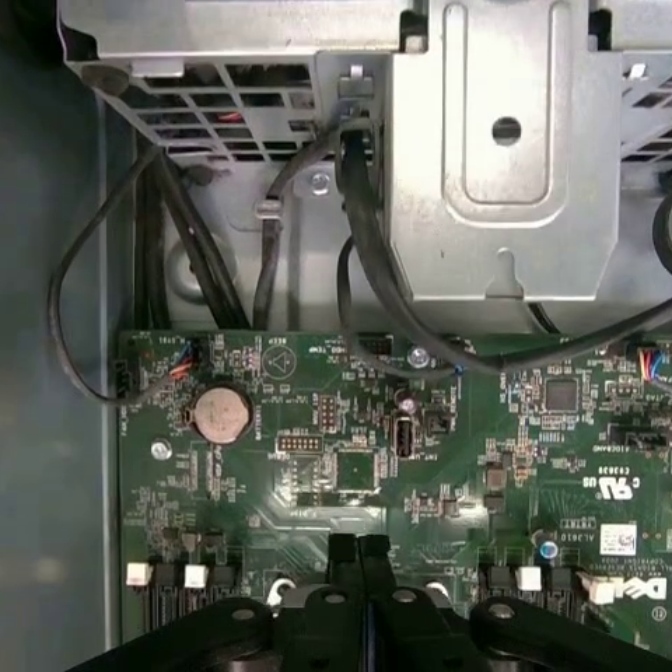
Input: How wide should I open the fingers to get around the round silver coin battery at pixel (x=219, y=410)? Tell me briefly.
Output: The round silver coin battery at pixel (x=219, y=410): about 2.1 cm.
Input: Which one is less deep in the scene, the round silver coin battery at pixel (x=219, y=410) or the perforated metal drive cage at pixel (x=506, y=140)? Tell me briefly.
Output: The perforated metal drive cage.
